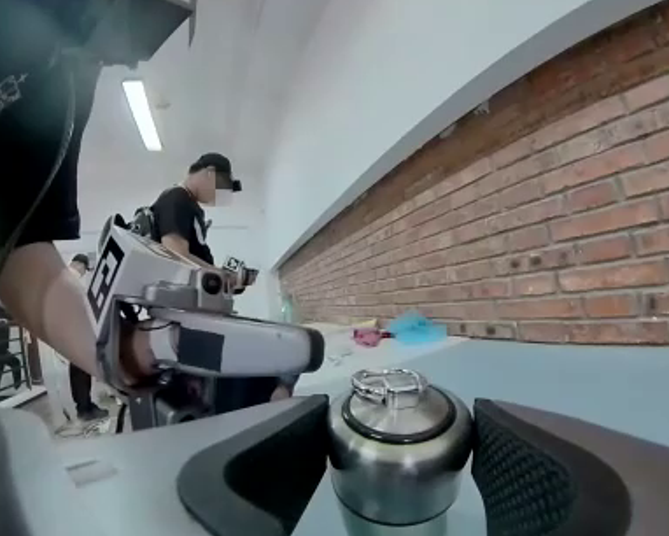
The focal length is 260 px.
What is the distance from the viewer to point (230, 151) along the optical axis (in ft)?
12.174

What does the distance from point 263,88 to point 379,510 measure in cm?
320.0

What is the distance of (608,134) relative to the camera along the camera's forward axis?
1.043ft

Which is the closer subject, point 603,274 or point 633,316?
point 633,316

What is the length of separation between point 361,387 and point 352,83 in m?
1.370

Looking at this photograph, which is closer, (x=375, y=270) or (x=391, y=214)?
(x=391, y=214)

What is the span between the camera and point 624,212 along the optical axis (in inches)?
12.13

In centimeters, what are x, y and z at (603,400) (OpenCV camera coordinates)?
(33.2, 17.1, 20.4)

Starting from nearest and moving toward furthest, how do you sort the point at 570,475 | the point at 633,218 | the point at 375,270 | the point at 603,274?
the point at 570,475
the point at 633,218
the point at 603,274
the point at 375,270

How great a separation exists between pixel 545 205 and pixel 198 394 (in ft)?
2.230

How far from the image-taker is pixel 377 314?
1241 millimetres

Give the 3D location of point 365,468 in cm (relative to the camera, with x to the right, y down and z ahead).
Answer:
(0.7, 6.1, 6.9)

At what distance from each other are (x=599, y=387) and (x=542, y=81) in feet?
2.197

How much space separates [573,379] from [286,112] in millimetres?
3002

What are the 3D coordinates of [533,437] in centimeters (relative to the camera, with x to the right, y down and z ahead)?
(4.9, 4.4, 4.8)

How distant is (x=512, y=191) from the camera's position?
55.2cm

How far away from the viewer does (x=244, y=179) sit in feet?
13.285

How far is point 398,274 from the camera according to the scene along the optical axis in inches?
41.51

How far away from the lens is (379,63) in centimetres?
89.4

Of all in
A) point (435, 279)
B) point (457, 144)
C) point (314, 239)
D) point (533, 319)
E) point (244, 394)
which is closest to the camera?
point (244, 394)

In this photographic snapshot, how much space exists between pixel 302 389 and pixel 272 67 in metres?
2.768

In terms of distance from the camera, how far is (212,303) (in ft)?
0.690
